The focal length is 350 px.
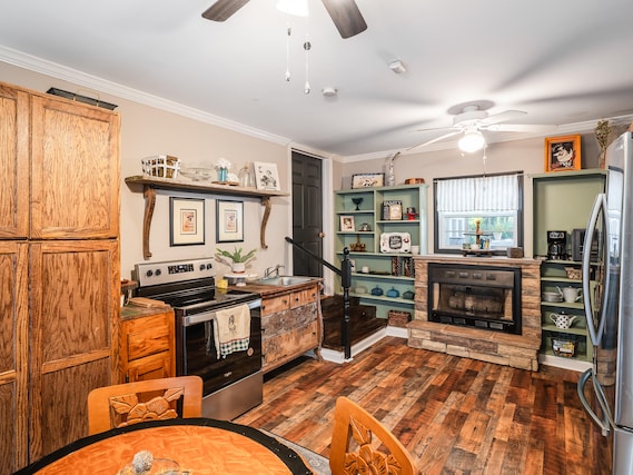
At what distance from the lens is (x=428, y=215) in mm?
4959

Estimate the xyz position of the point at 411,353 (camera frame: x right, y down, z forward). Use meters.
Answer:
(1.13, 1.39, 4.28)

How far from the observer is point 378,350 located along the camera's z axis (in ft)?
14.3

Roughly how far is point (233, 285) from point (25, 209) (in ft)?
6.55

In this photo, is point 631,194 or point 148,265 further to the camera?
point 148,265

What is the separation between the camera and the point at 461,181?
4.73 meters

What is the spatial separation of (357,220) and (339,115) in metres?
2.28

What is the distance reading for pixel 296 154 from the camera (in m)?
4.86

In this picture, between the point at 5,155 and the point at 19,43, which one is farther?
the point at 19,43

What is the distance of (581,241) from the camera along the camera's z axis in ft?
12.5

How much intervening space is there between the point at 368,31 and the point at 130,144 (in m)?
2.04

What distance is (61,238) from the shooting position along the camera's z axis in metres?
1.91

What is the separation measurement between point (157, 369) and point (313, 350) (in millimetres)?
2010

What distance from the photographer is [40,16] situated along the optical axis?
181 centimetres

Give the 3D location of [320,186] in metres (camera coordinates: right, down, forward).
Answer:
(0.06, -0.79, 5.41)

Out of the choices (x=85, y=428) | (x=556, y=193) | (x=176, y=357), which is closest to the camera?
(x=85, y=428)

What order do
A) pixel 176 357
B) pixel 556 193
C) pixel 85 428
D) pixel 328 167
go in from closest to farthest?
pixel 85 428, pixel 176 357, pixel 556 193, pixel 328 167

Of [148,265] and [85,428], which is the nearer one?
[85,428]

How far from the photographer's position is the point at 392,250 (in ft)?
16.7

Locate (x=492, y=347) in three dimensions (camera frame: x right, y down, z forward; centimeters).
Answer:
(195, 122, 399)

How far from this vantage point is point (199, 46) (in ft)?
7.05

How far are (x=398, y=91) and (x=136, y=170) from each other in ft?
7.48

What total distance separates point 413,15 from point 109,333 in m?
2.50
